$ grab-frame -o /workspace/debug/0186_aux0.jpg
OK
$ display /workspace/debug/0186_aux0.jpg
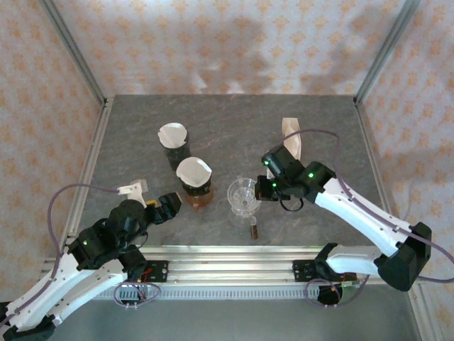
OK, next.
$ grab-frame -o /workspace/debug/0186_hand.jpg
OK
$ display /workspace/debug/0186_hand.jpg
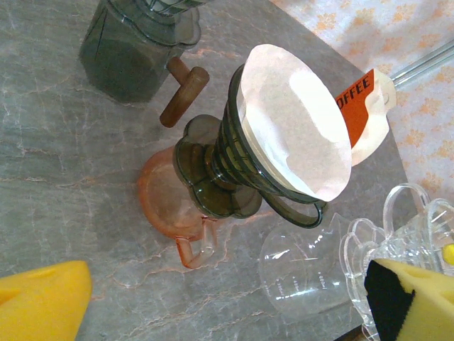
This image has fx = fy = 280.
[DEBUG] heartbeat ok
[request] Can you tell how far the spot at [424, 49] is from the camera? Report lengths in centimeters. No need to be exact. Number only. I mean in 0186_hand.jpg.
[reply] 79
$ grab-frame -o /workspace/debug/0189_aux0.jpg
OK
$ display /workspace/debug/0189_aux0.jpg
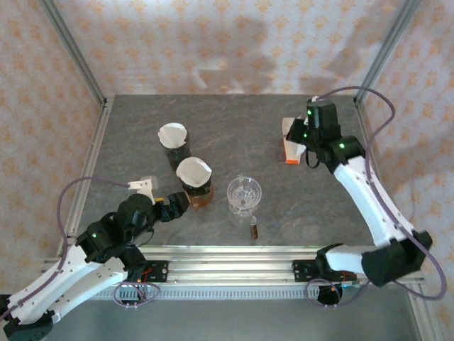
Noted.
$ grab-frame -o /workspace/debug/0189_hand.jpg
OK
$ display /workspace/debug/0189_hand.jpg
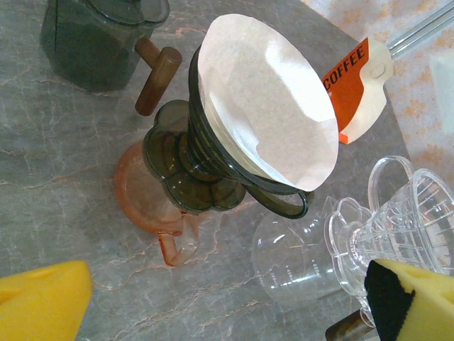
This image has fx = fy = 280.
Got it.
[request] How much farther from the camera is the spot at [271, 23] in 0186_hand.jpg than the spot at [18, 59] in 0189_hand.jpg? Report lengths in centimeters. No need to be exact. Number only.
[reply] 34
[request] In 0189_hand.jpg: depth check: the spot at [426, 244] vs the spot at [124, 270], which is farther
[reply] spot at [124, 270]
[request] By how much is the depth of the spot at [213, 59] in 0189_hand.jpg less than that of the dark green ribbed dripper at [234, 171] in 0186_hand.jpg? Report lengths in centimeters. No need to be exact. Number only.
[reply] 6
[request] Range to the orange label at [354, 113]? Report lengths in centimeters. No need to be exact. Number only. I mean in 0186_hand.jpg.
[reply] 52
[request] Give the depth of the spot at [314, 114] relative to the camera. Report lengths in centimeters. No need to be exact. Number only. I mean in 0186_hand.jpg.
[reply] 21
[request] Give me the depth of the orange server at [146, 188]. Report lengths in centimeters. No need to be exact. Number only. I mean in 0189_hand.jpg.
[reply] 26
